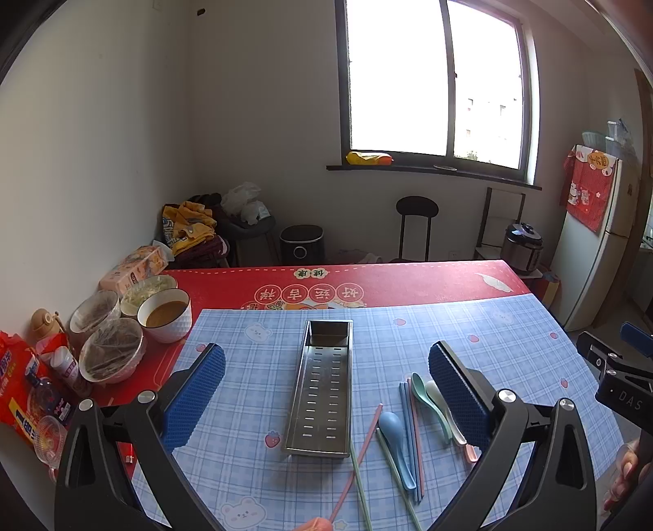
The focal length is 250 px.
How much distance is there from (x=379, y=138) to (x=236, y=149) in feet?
2.734

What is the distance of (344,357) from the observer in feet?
1.566

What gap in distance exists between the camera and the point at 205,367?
0.308ft

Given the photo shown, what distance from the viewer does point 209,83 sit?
101.0 cm

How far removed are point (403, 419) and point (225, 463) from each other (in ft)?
0.977

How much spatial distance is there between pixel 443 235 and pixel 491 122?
0.915 m

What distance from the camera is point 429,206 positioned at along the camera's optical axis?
1.288 metres

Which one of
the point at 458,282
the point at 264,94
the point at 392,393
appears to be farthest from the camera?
the point at 264,94

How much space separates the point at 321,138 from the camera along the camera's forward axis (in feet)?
3.985

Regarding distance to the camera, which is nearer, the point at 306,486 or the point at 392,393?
the point at 306,486

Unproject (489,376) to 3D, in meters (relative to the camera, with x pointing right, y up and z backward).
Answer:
(0.332, -0.211, -0.394)

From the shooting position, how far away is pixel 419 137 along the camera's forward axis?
4.311ft

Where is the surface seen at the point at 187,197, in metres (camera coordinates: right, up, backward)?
(-0.747, 0.405, -1.186)

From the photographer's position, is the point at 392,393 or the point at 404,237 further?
the point at 404,237

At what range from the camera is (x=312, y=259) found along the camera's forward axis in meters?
1.319

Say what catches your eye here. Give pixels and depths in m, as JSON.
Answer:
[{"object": "pink chopstick", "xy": [365, 446], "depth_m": 0.314}, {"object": "long perforated steel tray", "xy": [323, 388], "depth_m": 0.417}, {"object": "blue checked mat", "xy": [469, 327], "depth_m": 0.516}, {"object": "red cloth", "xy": [408, 282], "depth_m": 0.687}]

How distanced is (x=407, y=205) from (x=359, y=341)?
3.409 feet

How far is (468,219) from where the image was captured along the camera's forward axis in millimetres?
1426
